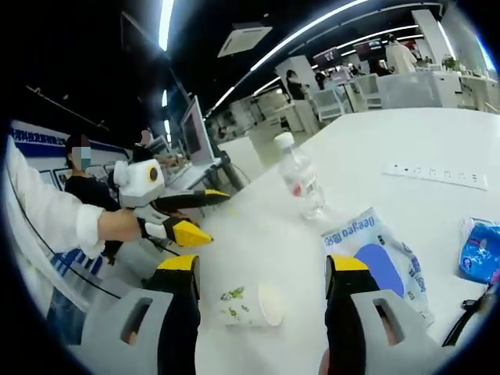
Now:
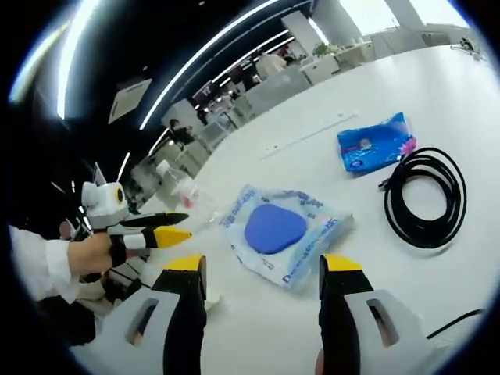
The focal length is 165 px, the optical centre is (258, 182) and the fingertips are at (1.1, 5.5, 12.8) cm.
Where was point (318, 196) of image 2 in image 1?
[425, 277]
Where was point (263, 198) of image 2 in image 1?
[380, 236]
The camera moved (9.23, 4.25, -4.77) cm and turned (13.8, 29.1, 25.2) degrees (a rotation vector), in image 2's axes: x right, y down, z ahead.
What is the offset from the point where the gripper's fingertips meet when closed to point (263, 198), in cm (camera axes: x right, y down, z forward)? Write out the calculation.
Match in image 1: (380, 236)
Lens distortion: too large to triangulate
Depth by eye ≈ 28.8 cm
Right of the camera = (x - centre x) * depth / focal length = (263 - 258) * 28.8 / 165 = 0.9 cm
Down from the camera = (y - centre y) * depth / focal length = (198 - 182) * 28.8 / 165 = 2.8 cm
Offset = (right, down, depth) - fingertips = (0.9, 2.8, 28.8) - (1.1, 5.5, 12.8) = (-0.2, -2.7, 16.0) cm
If I closed now, would that point be between the fingertips? no
